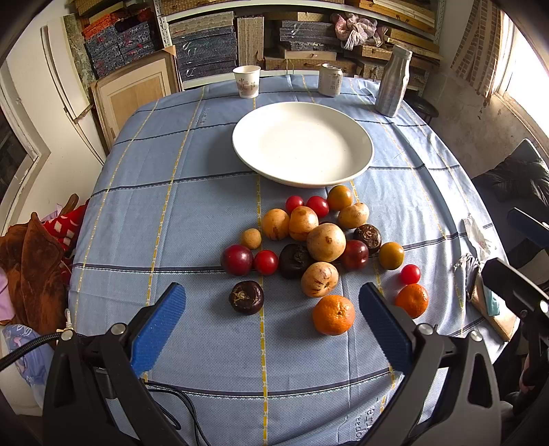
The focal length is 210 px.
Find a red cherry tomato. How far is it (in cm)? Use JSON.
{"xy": [317, 203], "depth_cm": 28.0}
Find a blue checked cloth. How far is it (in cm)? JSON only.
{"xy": [174, 197], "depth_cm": 32.7}
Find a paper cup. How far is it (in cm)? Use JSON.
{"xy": [246, 74], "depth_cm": 42.5}
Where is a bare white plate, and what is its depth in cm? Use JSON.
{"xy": [300, 144], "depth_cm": 37.2}
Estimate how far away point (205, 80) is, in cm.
110.4
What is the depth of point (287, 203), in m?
0.29
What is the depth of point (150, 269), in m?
0.27
